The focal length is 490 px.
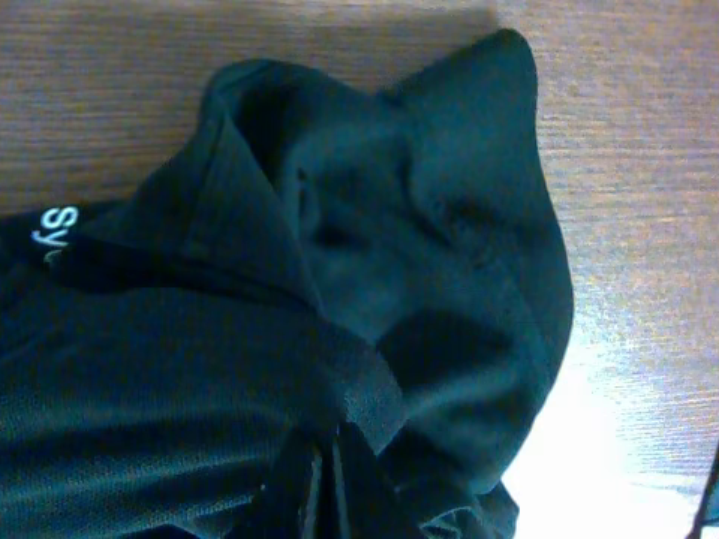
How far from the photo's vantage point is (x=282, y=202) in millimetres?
176

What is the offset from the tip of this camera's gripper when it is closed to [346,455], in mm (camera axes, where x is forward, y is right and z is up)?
(-20, 5, 6)

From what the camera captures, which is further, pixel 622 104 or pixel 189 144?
pixel 622 104

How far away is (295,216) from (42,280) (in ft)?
0.316

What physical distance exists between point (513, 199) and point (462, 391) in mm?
81

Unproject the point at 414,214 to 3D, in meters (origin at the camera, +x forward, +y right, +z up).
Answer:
(0.188, 0.020, 0.021)

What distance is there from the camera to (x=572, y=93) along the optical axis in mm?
210

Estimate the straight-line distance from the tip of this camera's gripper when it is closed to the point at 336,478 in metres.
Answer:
0.026

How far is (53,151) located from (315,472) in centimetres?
15.9

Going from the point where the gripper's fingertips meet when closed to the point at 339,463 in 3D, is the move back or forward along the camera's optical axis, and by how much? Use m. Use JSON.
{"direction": "back", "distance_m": 0.021}

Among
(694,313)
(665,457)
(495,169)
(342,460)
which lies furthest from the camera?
(665,457)

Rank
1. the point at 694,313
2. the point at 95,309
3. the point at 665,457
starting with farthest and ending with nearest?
the point at 665,457 > the point at 694,313 > the point at 95,309

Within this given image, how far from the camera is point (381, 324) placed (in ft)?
0.651

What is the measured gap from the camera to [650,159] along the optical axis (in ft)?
0.747

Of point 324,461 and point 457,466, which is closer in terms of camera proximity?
point 324,461

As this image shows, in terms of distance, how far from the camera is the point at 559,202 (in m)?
0.223

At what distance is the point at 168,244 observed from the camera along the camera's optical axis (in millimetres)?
163

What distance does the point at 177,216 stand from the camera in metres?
0.164

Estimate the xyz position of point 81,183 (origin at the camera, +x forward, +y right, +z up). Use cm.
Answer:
(17.3, -10.4, 3.2)

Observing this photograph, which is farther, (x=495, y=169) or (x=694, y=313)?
(x=694, y=313)

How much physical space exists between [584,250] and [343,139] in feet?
0.430

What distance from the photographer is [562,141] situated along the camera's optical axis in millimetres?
215

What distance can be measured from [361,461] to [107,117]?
0.157 meters

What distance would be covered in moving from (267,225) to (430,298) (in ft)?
0.238

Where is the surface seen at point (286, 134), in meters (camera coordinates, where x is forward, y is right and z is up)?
(0.170, -0.026, 0.048)

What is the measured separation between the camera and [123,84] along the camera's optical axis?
0.550 ft

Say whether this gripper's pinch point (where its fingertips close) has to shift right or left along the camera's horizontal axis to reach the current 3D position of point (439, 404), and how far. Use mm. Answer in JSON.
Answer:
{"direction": "right", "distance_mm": 39}
